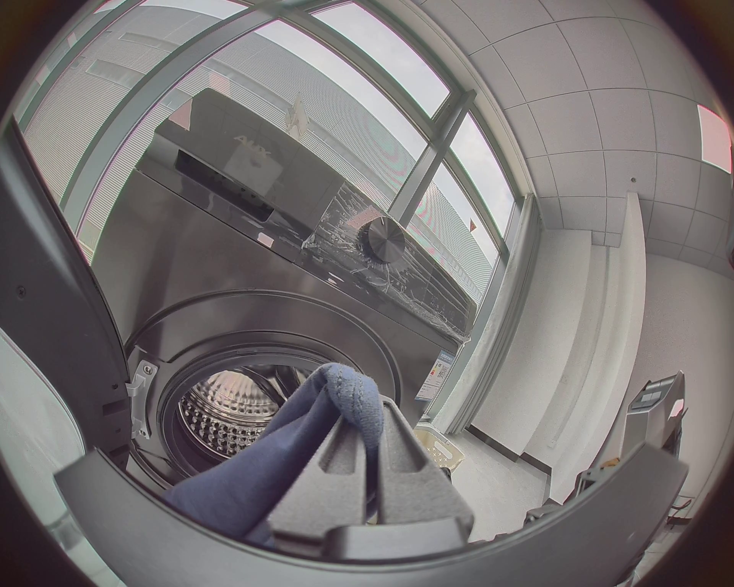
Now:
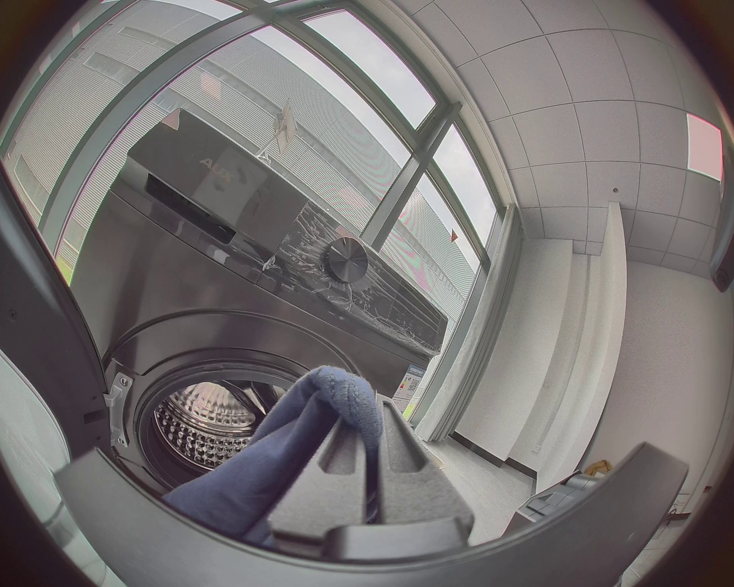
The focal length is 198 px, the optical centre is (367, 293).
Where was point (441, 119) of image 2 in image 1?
[456, 108]
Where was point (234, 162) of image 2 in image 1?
[270, 140]
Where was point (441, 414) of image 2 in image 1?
[458, 407]
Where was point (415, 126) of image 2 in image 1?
[431, 115]
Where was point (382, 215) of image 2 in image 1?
[399, 207]
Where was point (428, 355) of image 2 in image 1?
[458, 341]
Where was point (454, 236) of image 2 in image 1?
[472, 226]
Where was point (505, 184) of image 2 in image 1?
[523, 173]
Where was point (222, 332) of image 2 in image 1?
[256, 314]
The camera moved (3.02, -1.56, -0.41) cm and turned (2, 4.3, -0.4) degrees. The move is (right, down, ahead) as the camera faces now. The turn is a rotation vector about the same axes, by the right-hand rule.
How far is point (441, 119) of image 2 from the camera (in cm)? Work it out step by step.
In image 1: (456, 108)
Lens distortion: too large to triangulate
Estimated depth ≈ 128.5 cm
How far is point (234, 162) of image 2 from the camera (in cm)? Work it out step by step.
In image 1: (270, 140)
Lens distortion: too large to triangulate
Estimated depth ≈ 16.8 cm
